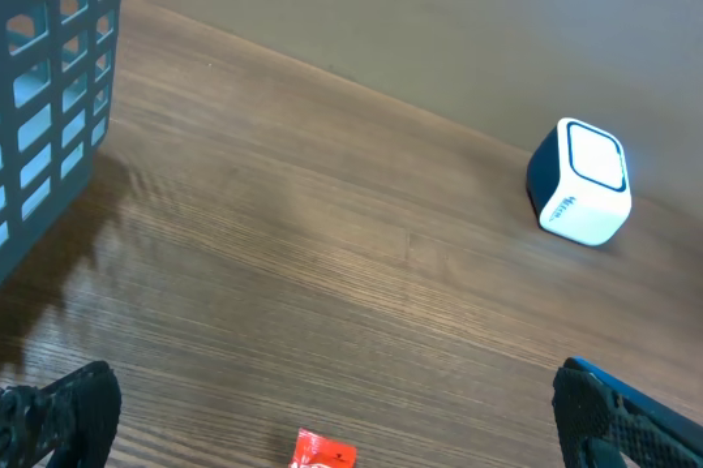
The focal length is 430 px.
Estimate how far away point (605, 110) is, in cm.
56.4
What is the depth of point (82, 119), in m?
0.239
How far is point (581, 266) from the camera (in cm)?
44.0
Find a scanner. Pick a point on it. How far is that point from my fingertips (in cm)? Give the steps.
Where the fingertips would meet: at (335, 384), depth ≈ 9.5 cm
Scanner: at (579, 181), depth ≈ 44.0 cm
Forward = object depth - fingertip depth = 44.0 - 9.5 = 34.5 cm
Right of the fingertips ≈ 25.2 cm
Down from the fingertips ≈ -8.9 cm
Total distance = √(forward² + right² + down²) = √(34.5² + 25.2² + (-8.9)²) = 43.6 cm
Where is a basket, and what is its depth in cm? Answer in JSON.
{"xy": [11, 129], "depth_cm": 17.0}
